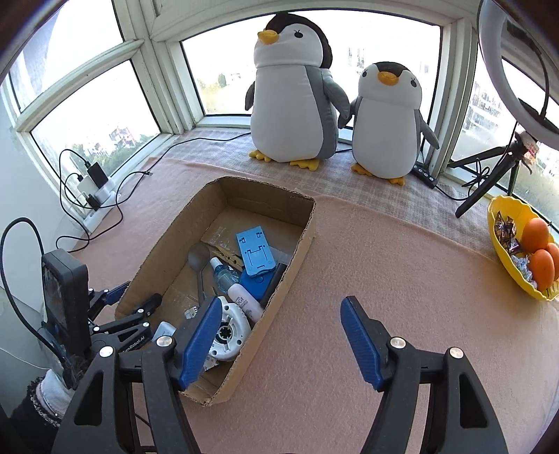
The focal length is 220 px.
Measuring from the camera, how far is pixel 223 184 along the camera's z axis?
31.7cm

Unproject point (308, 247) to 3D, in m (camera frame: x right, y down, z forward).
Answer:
(0.037, 0.006, 0.283)

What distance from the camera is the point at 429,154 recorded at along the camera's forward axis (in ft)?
1.08

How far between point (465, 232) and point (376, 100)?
0.26 meters

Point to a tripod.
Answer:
[492,179]

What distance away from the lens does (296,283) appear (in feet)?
0.88

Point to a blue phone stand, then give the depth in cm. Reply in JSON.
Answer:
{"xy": [255, 253], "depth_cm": 27.3}

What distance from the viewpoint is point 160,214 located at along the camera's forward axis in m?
0.38

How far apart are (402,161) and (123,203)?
0.61 metres

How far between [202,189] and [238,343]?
0.22m

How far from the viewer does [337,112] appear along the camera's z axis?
0.34 metres

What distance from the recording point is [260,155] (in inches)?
16.76

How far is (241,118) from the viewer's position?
0.53 metres

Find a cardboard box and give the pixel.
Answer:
(304, 251)

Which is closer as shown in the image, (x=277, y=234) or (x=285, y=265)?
(x=285, y=265)

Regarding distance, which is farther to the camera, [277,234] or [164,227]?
[164,227]

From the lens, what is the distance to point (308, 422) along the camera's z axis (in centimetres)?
17.2

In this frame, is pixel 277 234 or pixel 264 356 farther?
pixel 277 234

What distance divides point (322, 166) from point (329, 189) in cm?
6.7

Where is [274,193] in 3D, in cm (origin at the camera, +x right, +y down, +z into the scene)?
(-0.9, -6.6, 28.7)
